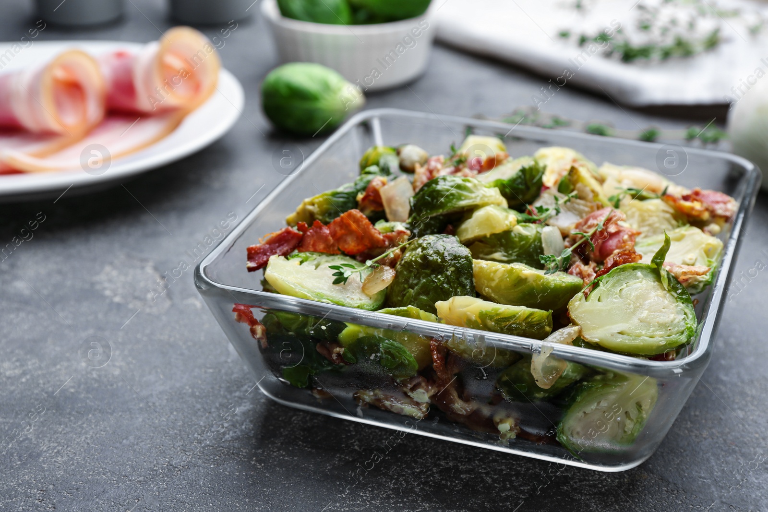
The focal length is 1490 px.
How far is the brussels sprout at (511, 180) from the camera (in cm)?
50.7
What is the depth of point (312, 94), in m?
0.71
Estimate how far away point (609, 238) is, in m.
0.48
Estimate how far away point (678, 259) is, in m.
0.49
